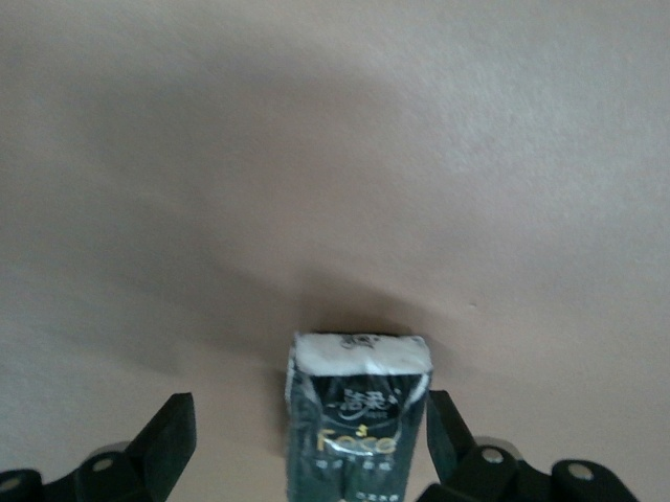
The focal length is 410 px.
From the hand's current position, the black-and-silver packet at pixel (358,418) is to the right.
